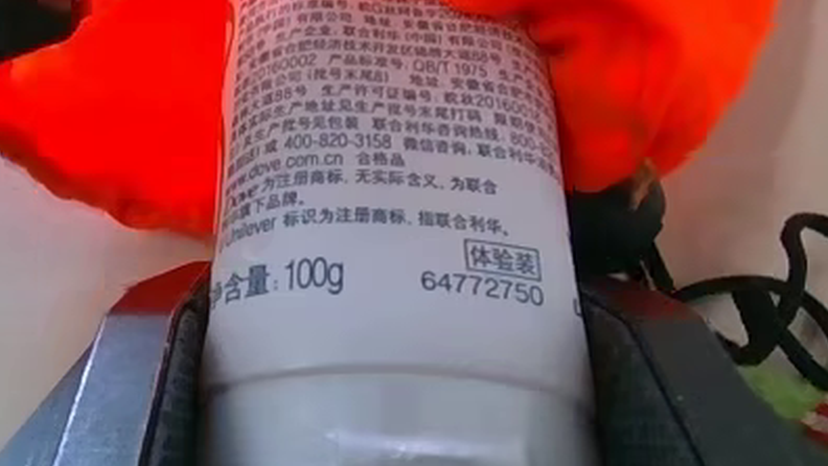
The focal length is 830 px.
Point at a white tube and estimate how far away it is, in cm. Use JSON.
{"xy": [389, 237], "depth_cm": 7.6}
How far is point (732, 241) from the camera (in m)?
0.129
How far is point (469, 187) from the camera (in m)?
0.079
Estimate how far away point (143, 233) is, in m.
0.144
